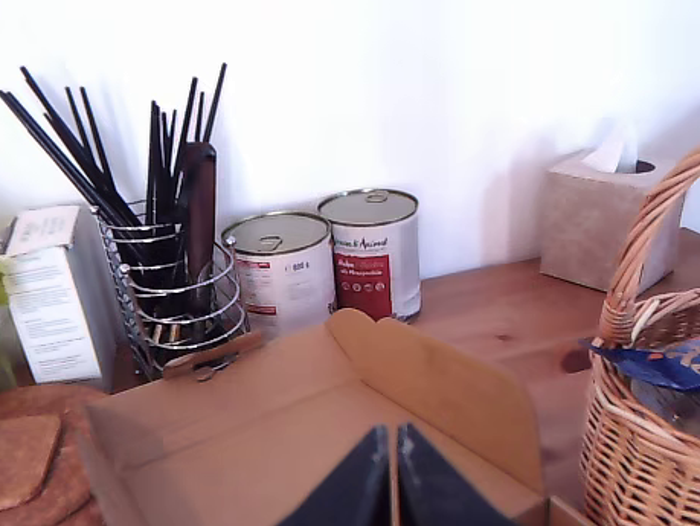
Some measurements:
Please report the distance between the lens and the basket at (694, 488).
In camera coordinates, the basket at (694, 488) has a depth of 12.7 inches.
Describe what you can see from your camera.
An open cardboard box sits in front of your gripper on a wooden surface, with two cans, a wire holder of dark sticks, a small carton, a tissue box and a wicker basket around it against a white wall.
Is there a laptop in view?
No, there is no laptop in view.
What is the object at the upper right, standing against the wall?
A tissue box
